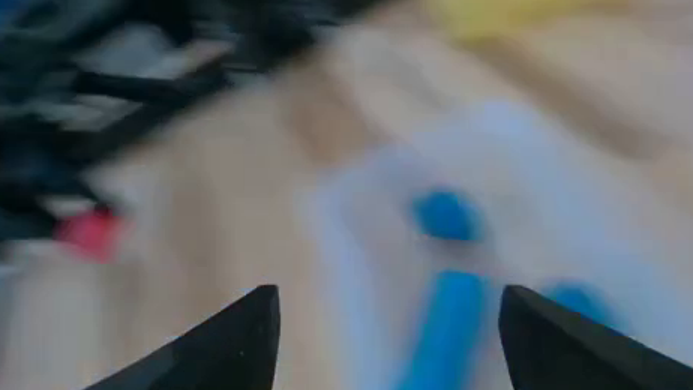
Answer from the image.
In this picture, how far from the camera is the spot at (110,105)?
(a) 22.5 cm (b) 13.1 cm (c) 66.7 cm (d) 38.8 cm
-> c
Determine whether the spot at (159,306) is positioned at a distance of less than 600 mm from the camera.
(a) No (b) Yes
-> b
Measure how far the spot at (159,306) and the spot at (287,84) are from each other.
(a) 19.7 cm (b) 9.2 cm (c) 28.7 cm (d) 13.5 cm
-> c
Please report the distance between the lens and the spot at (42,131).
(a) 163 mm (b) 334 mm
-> b
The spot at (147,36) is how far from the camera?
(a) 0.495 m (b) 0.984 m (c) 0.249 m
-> b
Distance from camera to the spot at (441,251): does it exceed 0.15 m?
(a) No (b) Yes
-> b
